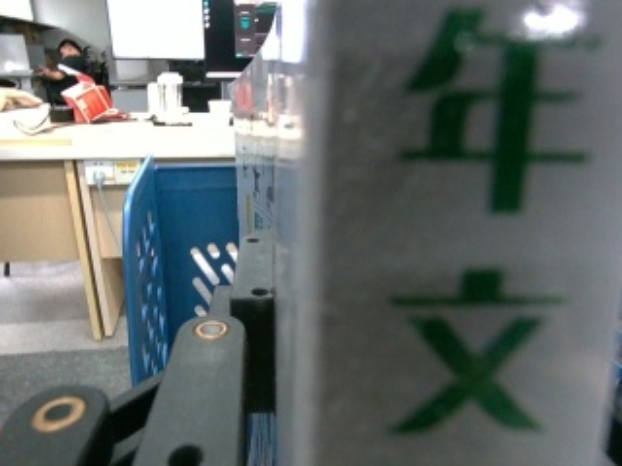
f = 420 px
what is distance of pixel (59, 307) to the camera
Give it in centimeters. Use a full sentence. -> Pixel (59, 307) sits 167.1 cm from the camera.
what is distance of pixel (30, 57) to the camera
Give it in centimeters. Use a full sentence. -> Pixel (30, 57) sits 440.0 cm from the camera.
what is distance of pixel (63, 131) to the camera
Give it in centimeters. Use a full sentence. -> Pixel (63, 131) sits 131.1 cm from the camera.
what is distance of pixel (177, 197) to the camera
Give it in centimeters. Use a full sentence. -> Pixel (177, 197) sits 22.1 cm from the camera.
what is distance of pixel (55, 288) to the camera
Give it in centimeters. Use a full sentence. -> Pixel (55, 288) sits 180.0 cm from the camera.
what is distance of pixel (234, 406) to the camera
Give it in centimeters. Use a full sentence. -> Pixel (234, 406) sits 6.4 cm from the camera.
